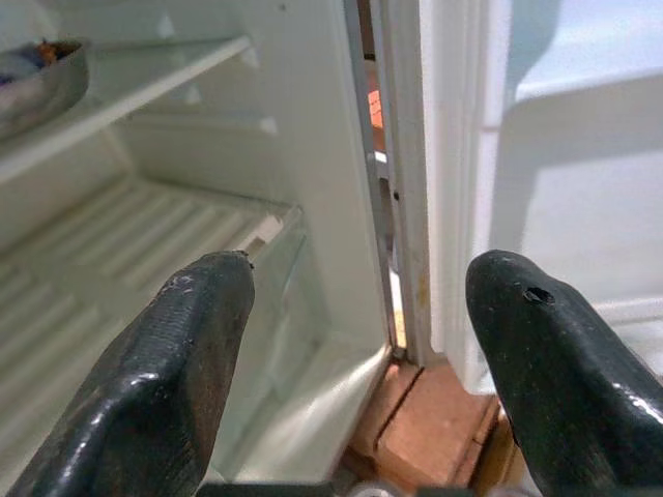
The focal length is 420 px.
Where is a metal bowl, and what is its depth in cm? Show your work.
Location: (39, 95)
Edges: (30, 74), (61, 112)
Size in the image = sqrt((61 - 30)**2 + (112 - 74)**2) = 49 px
True size ~ 2.9 cm
Depth = focal length * true size / size in the image = 420 * 2.9 / 49 = 24.9 cm
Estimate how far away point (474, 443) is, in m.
0.561
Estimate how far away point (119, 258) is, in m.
0.398
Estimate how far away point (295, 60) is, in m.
0.335
